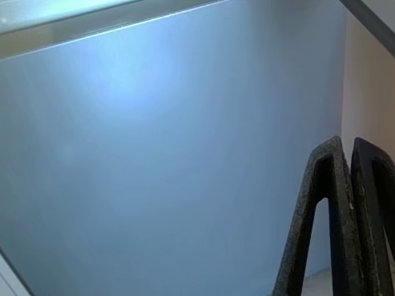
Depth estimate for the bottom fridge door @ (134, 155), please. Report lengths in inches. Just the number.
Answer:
33.9
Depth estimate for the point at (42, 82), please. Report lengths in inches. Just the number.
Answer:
29.1
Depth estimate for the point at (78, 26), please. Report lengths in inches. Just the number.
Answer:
29.2
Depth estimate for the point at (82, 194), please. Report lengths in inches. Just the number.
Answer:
34.4
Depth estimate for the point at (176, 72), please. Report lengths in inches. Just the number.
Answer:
31.2
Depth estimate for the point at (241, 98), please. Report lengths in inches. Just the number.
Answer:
33.9
